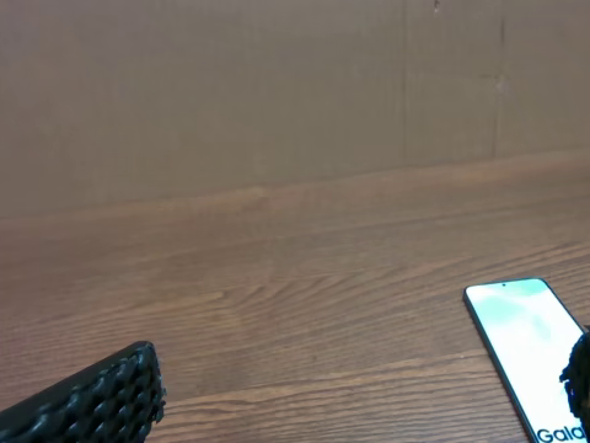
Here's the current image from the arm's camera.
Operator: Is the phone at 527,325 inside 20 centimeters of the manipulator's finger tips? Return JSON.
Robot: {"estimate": false}
